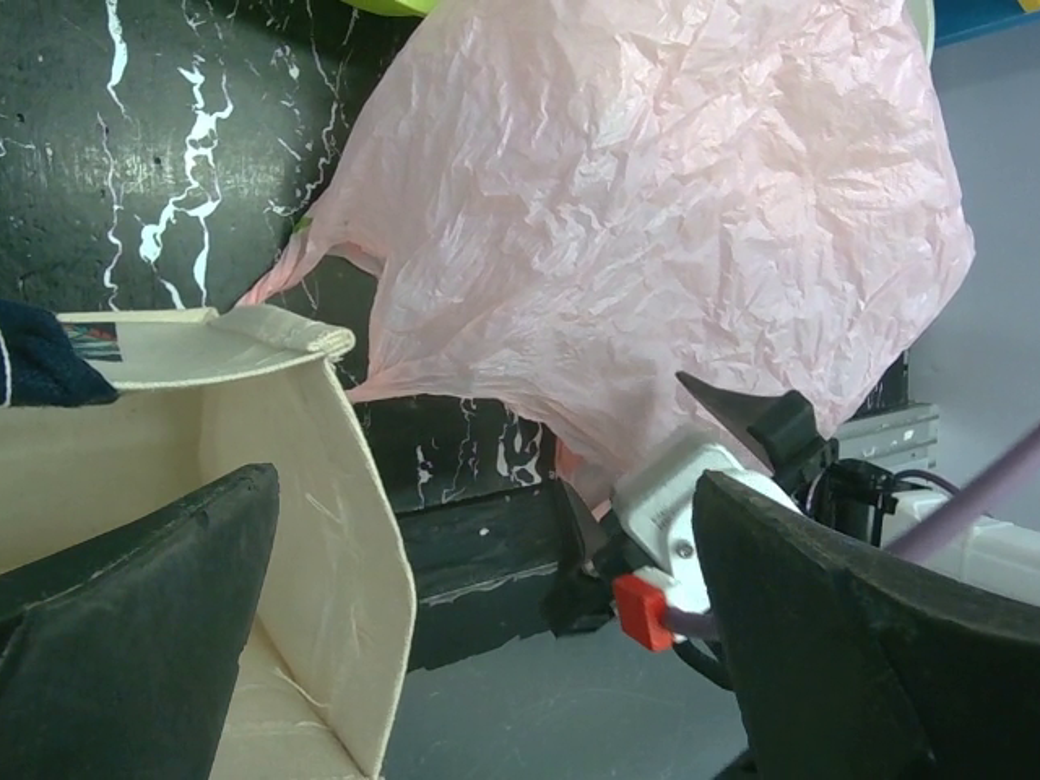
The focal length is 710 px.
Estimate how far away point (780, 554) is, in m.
0.103
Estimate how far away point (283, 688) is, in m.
0.233
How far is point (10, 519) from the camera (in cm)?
36.5
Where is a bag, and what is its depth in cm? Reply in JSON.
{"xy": [641, 199], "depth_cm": 32.3}
